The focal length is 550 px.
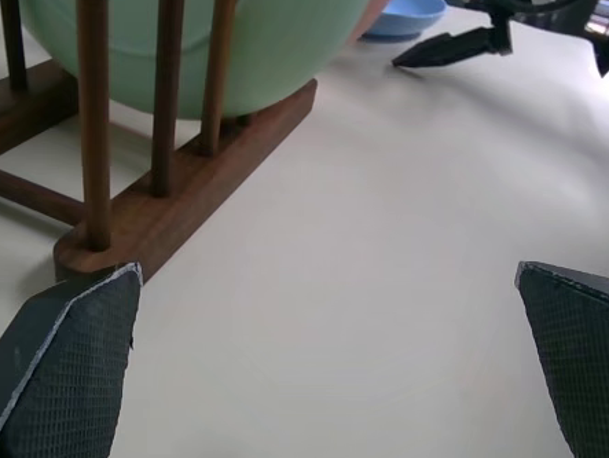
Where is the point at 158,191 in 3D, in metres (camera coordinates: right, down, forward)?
(-0.056, -0.014, 0.206)

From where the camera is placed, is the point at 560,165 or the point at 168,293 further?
the point at 560,165

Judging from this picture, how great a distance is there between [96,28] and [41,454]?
11.6 centimetres

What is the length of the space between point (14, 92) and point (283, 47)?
0.443 feet

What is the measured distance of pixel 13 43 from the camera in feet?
0.772

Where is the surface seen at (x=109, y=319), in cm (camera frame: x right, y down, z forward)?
(-3.1, 1.5, 8.5)

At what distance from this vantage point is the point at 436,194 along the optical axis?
0.295m

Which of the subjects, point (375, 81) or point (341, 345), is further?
point (375, 81)

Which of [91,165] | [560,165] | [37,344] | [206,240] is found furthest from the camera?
[560,165]

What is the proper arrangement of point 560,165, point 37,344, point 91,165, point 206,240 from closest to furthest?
point 37,344
point 91,165
point 206,240
point 560,165

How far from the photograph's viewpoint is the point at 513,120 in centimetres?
41.2

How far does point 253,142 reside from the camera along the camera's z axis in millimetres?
262

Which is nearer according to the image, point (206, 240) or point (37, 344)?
point (37, 344)

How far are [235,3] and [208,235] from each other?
0.302 feet

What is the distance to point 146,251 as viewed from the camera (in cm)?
18.7

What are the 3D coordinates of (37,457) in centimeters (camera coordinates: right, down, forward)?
(-3.1, 2.6, 6.0)

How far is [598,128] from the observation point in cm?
43.5

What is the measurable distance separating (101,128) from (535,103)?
15.42 inches

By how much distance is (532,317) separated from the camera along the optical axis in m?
0.098

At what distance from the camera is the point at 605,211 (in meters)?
0.321

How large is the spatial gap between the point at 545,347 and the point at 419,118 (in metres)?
0.299

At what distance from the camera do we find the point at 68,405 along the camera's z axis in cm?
6.8

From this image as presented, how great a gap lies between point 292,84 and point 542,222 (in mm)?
156
